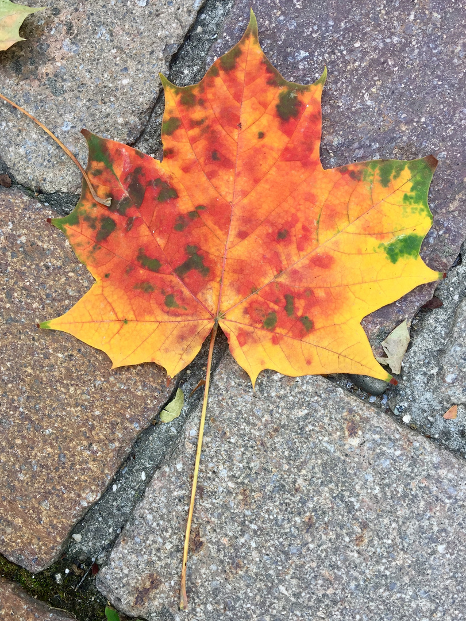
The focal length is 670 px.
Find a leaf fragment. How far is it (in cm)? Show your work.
Position in the image: (396, 347)
Edges: (391, 371), (405, 319)
Size in pixels = √((405 - 391)² + (371 - 319)²) = 54 px
Actual size ≈ 2.3 cm
Distance = focal length × actual size / size in pixels = 670 × 2.3 / 54 = 28.5 cm
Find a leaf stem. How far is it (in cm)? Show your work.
Position in the image: (196, 471)
Edges: (181, 610), (216, 324)
Size in pixels = √((216 - 181)² + (610 - 324)²) = 288 px
Actual size ≈ 11.5 cm
Distance = focal length × actual size / size in pixels = 670 × 11.5 / 288 = 26.8 cm
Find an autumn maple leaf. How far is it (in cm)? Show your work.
Position in the image: (245, 234)
Edges: (45, 325), (423, 199)
Size in pixels = √((423 - 45)² + (325 - 199)²) = 398 px
Actual size ≈ 15.6 cm
Distance = focal length × actual size / size in pixels = 670 × 15.6 / 398 = 26.3 cm
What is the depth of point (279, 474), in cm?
27.5
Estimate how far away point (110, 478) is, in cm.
28.1
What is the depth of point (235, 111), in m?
0.258
